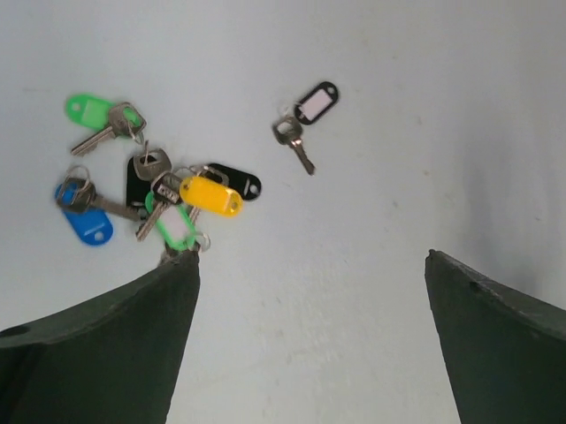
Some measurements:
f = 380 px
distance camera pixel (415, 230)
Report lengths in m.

0.358 m

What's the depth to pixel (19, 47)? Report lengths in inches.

10.5 in

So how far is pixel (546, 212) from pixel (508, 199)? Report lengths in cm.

6.1 cm

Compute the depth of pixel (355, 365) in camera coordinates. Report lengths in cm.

33.6 cm

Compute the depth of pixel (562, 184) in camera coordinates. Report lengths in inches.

16.6 in

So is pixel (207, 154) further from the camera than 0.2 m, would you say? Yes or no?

yes

